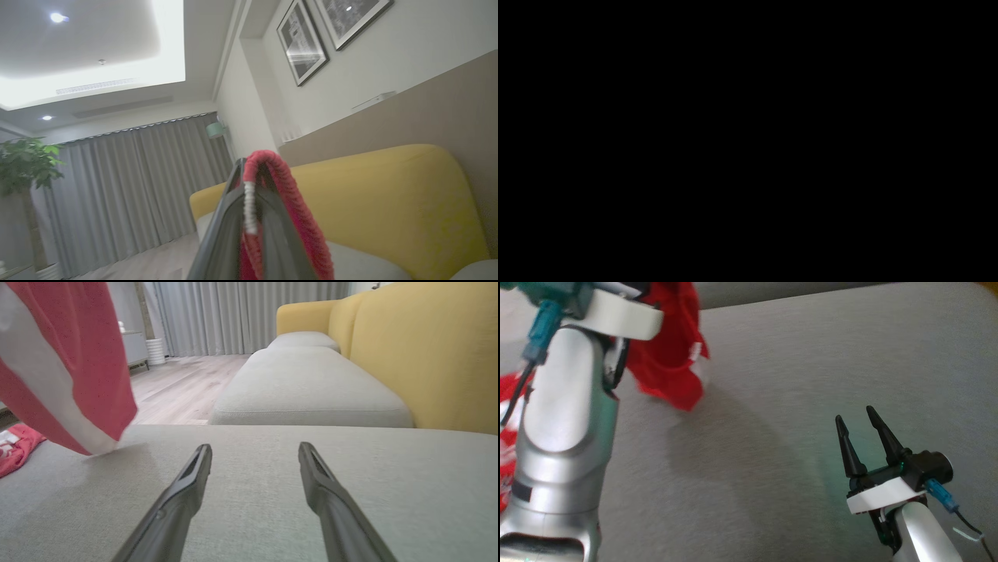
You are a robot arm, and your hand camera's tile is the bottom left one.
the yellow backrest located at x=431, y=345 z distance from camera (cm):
52.8
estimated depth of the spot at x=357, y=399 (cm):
57.6
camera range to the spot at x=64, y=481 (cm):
28.5
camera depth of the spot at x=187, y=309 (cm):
365.7
